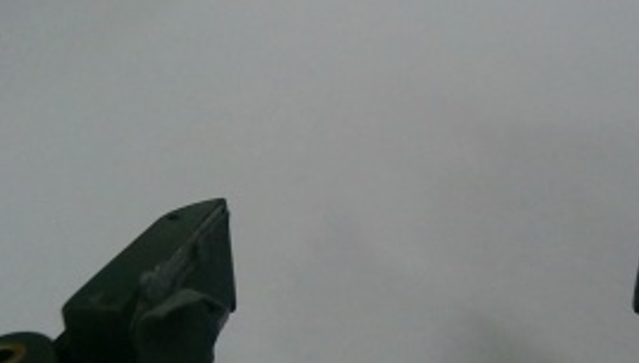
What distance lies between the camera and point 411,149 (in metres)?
0.187

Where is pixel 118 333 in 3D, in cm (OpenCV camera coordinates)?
(-2.5, 1.9, 6.8)

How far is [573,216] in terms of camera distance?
0.506 feet

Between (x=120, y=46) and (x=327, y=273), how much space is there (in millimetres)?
175

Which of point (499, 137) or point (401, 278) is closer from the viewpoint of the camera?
point (401, 278)

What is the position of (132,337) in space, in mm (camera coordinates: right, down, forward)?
(-23, 20, 68)

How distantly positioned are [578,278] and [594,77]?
0.085 m

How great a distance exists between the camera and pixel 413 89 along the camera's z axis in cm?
20.5

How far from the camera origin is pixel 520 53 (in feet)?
0.665

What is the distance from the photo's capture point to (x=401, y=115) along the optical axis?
0.198 metres

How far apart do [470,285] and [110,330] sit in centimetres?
10.9

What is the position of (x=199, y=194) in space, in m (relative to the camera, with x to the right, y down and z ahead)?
(-0.044, 0.005, 0.199)

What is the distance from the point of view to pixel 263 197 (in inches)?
7.53

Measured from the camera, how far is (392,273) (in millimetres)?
159

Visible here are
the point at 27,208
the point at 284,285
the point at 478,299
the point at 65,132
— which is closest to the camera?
the point at 478,299

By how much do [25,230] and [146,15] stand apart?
13.0 centimetres

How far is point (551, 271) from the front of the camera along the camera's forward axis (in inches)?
5.73

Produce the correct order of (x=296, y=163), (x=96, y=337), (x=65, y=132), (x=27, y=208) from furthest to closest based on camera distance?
1. (x=65, y=132)
2. (x=27, y=208)
3. (x=296, y=163)
4. (x=96, y=337)

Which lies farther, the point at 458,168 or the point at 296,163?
the point at 296,163

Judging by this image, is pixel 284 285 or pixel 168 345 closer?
pixel 168 345

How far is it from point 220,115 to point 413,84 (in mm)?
81

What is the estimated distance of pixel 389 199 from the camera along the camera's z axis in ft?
0.578

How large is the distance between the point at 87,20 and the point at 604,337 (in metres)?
0.288
